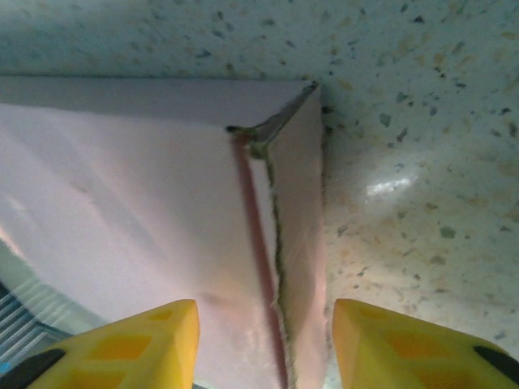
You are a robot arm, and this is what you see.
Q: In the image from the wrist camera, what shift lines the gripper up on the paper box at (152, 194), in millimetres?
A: Along its own axes, the gripper should go toward the paper box by 28 mm left and 38 mm up.
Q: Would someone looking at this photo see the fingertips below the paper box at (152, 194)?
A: Yes.
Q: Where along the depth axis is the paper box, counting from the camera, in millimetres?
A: The depth of the paper box is 78 mm.
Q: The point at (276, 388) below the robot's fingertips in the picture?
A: Yes.
